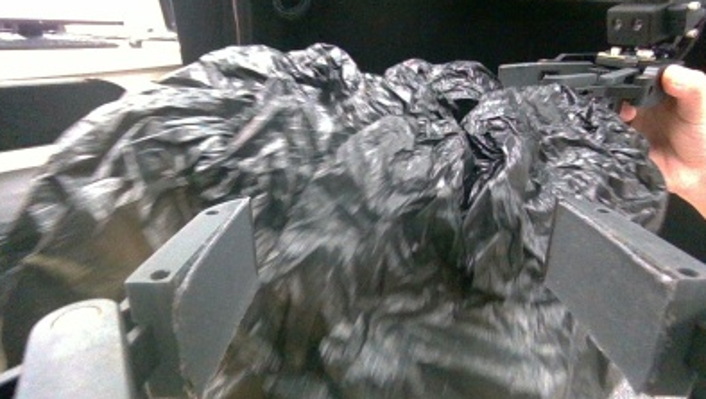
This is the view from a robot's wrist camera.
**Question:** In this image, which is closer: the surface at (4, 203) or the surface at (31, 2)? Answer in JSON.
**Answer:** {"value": "surface at (4, 203)"}

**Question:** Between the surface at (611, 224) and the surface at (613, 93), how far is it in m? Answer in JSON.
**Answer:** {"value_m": 0.255}

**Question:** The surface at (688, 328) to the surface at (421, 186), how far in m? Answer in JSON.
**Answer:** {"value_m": 0.065}

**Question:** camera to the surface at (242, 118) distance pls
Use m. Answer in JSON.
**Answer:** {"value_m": 0.137}

